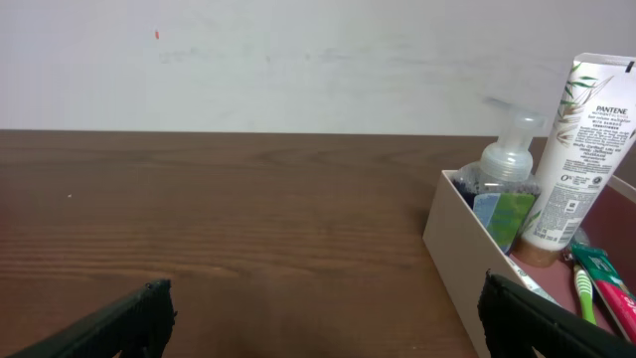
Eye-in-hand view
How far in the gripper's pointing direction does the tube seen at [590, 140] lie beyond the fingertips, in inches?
~7.5 inches
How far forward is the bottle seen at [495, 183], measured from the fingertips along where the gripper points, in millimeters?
~188 millimeters
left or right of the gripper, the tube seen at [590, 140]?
right
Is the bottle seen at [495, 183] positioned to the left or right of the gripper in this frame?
right
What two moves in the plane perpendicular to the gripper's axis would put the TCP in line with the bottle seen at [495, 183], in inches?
right by 6.2 inches, down by 2.3 inches
